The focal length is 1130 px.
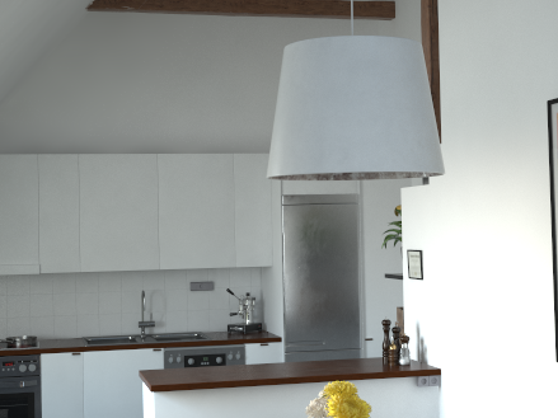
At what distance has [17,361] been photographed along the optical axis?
8.32 m

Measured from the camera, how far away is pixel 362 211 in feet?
29.2

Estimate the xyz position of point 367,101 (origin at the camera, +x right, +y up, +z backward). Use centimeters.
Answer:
(32, 39, -409)

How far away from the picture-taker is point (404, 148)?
13.5ft

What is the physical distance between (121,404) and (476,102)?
3.91m

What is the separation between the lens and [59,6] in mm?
7376

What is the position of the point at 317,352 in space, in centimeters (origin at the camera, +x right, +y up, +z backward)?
(30, -111, -876)

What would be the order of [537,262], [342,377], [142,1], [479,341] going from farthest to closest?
1. [142,1]
2. [342,377]
3. [479,341]
4. [537,262]

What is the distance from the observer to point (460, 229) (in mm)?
6207

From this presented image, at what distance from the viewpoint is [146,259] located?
8823 millimetres

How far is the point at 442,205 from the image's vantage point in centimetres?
647

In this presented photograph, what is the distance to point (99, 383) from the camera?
844 cm

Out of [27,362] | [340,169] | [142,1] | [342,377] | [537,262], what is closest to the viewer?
[340,169]

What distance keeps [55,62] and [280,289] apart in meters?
2.58

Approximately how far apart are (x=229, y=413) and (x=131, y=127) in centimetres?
357

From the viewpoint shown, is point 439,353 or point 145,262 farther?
point 145,262

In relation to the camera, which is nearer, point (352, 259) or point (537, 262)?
point (537, 262)

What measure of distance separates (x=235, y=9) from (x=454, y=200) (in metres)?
3.42

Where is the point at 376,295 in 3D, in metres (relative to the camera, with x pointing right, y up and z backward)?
(0.78, -0.68, -8.91)

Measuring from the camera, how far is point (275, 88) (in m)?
9.54

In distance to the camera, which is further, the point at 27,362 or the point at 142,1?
the point at 142,1

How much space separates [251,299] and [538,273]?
432 centimetres

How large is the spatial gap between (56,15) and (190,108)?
198 centimetres
